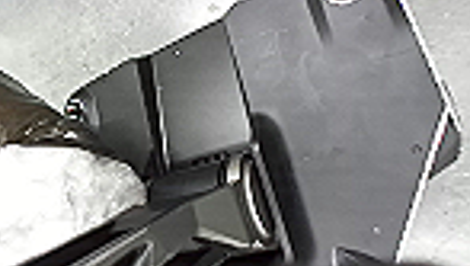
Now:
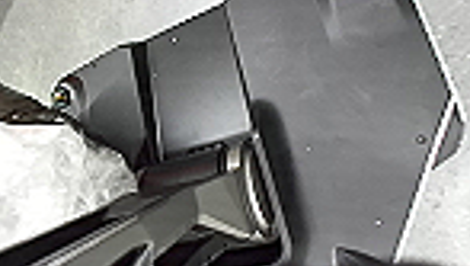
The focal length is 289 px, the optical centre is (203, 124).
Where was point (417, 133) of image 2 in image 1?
[413, 142]
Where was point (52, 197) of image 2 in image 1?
[63, 212]
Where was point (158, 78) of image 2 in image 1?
[164, 91]
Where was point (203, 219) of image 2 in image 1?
[202, 232]
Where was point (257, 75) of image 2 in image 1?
[256, 87]
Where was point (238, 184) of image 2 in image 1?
[237, 196]
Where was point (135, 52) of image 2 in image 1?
[141, 66]
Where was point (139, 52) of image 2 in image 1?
[144, 66]
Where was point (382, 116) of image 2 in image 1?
[377, 127]
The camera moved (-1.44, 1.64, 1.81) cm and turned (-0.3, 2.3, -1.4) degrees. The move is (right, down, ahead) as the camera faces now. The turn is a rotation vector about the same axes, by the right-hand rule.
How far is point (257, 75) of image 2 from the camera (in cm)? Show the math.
In image 1: (256, 87)
Lens distortion: small
With the camera's turn undone = (256, 87) rotated by (0.3, -2.3, 1.4) degrees = (245, 87)
Shift in x = 245 - 257 = -12 px
Pixels from centre = 245 - 203 = 42 px
Depth = (focal length * move right - pixels from centre * move ahead) / shift = (289 * (-1.44) - 42 * 1.81) / (-12) = (-416.16 - 76.02) / (-12) = -492.18 / (-12) = 41.0 cm
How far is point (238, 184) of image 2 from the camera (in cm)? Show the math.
In image 1: (237, 196)
Lens distortion: small
With the camera's turn undone = (237, 196) rotated by (0.3, -2.3, 1.4) degrees = (224, 195)
Shift in x = 224 - 238 = -14 px
Pixels from centre = 224 - 203 = 21 px
Depth = (focal length * move right - pixels from centre * move ahead) / shift = (289 * (-1.44) - 21 * 1.81) / (-14) = (-416.16 - 38.01) / (-14) = -454.17 / (-14) = 32.4 cm
